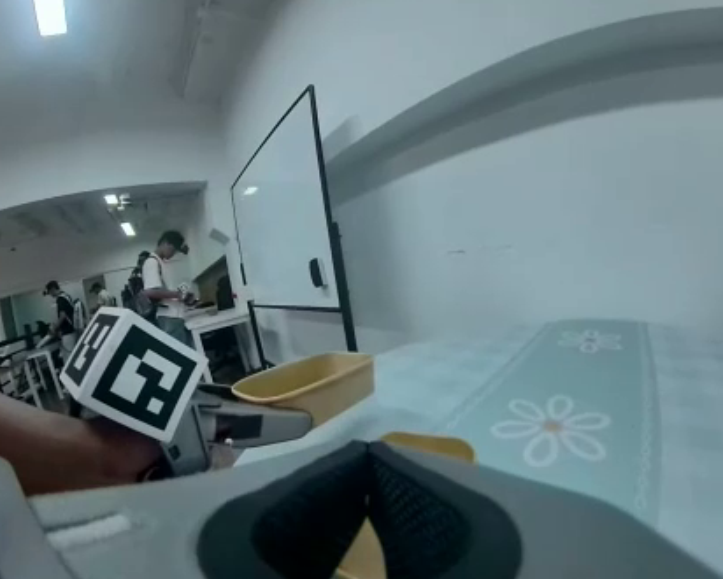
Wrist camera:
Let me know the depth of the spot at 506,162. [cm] 76 cm
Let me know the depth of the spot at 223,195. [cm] 265 cm
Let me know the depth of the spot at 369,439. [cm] 34 cm
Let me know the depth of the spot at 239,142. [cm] 218 cm
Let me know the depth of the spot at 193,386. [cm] 16 cm
